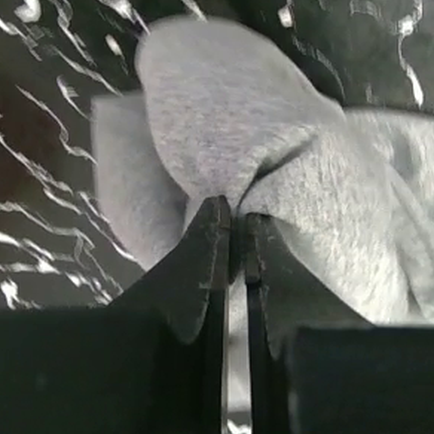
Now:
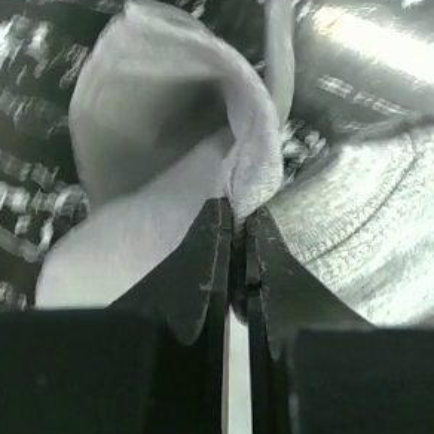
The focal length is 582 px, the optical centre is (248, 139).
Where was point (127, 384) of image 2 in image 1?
on the gripper
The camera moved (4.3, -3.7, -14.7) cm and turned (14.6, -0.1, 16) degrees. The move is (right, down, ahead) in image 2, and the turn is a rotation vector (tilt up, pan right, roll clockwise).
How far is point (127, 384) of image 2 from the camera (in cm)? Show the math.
Match in image 1: it moves with the camera, so can't triangulate
Estimated depth ≈ 3.2 cm
